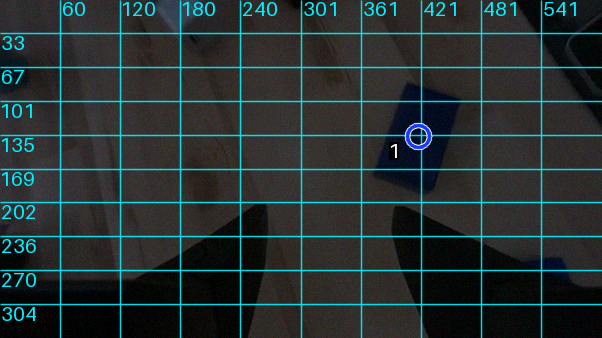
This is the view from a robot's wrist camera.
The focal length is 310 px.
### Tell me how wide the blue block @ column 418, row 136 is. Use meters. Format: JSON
{"answer_m": 0.034}

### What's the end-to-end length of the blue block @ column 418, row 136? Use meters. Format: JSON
{"answer_m": 0.062}

